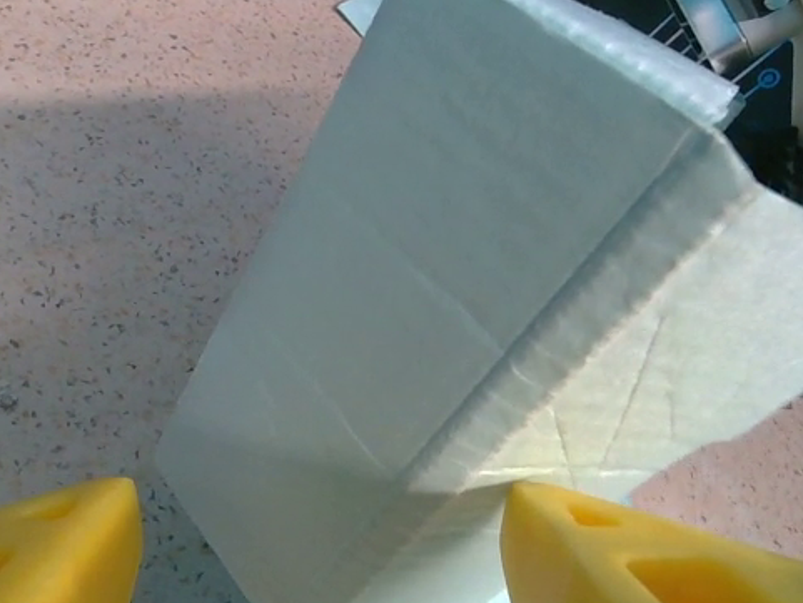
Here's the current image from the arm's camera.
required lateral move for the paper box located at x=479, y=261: right
